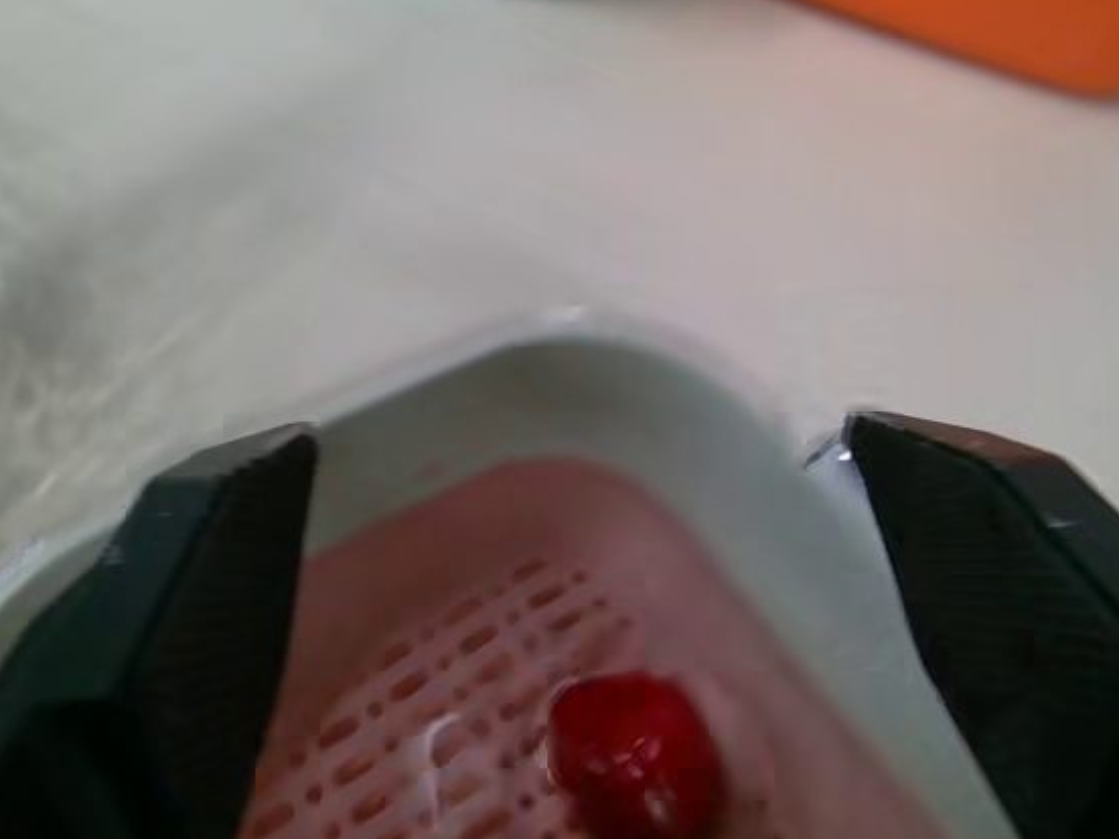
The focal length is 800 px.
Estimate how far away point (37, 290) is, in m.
0.25
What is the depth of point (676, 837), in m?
0.14
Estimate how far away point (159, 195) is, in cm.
28.3
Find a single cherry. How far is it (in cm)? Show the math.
Position in the image: (633, 754)
Endpoints: (577, 806), (707, 732)
Apparent size = sqrt((707 - 577)**2 + (806 - 732)**2) = 150 px
True size ~ 2.9 cm
Depth = focal length * true size / apparent size = 800 * 2.9 / 150 = 15.5 cm
